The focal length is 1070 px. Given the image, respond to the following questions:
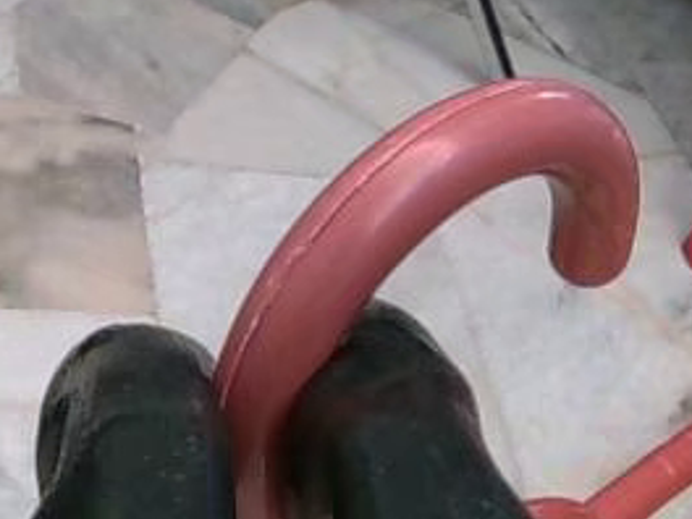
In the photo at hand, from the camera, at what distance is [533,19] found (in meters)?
1.437

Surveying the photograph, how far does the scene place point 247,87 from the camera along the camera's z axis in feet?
4.288

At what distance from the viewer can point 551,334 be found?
3.655ft

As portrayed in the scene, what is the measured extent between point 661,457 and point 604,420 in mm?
871

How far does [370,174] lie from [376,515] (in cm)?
2.9

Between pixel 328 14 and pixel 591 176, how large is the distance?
4.433ft

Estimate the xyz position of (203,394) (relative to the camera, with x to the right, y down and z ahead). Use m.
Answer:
(-0.011, 0.010, 0.079)

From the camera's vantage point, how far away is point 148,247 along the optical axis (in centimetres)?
112.7

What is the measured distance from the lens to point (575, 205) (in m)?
0.104

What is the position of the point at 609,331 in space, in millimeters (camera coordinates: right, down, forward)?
(263, 74, 1126)

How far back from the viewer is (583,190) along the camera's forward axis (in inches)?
3.94

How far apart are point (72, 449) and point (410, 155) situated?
34 millimetres

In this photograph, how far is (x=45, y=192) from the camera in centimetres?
116.8

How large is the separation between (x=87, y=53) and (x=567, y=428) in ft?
2.432

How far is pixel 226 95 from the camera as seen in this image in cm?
129.3

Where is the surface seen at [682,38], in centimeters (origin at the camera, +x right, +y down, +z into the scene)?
(42.1, -28.1, 143.5)

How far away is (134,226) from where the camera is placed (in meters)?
1.145
